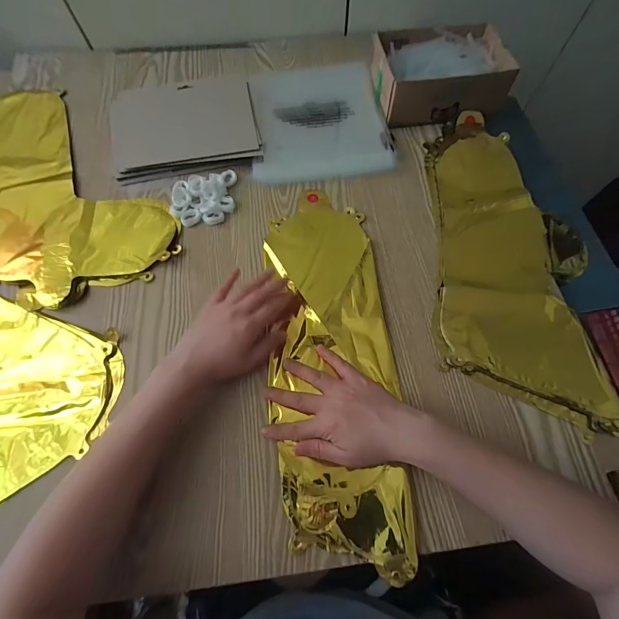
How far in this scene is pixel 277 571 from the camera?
0.994ft

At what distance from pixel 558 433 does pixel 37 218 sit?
2.262 feet

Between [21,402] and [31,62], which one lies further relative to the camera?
[31,62]

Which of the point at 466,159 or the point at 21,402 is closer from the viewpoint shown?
the point at 21,402

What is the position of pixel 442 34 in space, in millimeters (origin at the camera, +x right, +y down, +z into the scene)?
(207, -428, 520)

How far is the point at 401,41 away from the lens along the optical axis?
0.53m

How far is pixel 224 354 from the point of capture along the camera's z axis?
1.094ft

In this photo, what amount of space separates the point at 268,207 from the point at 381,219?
6.24 inches

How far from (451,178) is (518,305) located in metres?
0.21

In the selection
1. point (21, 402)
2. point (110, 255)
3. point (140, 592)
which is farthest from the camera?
point (110, 255)

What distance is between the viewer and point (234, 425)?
0.35 metres

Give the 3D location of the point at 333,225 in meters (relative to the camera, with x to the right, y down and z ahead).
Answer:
(0.033, -0.113, 0.452)

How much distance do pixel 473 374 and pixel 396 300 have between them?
11.9cm

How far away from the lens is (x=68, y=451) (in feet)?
1.13

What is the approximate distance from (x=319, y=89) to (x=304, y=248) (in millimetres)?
308

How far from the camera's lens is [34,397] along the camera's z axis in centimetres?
36.5

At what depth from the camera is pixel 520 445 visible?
34.4 cm

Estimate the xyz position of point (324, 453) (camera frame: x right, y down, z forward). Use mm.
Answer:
(15, 141, 326)

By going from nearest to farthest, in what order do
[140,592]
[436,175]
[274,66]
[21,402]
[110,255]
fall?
1. [140,592]
2. [21,402]
3. [110,255]
4. [436,175]
5. [274,66]

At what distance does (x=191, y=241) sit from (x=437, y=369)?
1.140ft

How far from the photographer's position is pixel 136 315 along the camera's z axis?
40.6 cm

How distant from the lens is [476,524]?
315mm

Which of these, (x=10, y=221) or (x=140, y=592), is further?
(x=10, y=221)
